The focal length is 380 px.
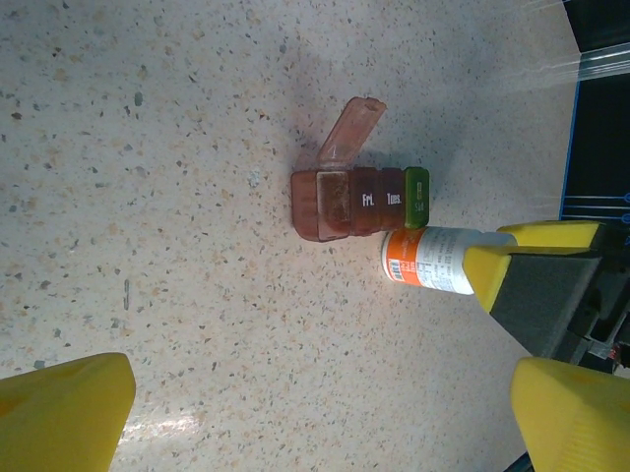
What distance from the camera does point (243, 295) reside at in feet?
0.642

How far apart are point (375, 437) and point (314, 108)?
0.246 meters

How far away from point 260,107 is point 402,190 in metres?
0.109

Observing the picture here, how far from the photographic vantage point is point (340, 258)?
249mm

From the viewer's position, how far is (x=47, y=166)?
0.432 feet

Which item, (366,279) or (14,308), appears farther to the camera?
(366,279)

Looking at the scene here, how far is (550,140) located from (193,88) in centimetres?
59.9

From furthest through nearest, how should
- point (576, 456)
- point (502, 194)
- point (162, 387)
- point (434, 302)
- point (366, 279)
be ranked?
point (502, 194)
point (434, 302)
point (366, 279)
point (162, 387)
point (576, 456)

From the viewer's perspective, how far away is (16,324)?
129mm

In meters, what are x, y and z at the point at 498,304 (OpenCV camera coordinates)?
(0.098, 0.037, 0.203)

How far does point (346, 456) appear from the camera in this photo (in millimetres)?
271

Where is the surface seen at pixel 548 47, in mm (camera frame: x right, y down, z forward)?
(337, -271, 546)

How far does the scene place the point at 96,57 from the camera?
0.459 ft

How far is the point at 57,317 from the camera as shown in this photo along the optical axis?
137 millimetres

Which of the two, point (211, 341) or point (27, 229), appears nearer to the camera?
point (27, 229)

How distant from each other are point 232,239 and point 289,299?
0.053m

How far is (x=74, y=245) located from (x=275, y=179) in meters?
0.100

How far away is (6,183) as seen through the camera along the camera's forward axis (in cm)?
12.4

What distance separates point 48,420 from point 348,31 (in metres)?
0.244

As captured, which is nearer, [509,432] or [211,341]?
[211,341]

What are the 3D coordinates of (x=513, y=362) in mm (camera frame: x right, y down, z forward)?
(282, 181, 540)

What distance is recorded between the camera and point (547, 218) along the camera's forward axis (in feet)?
2.002

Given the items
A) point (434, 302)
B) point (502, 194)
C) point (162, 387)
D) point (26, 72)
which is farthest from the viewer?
point (502, 194)
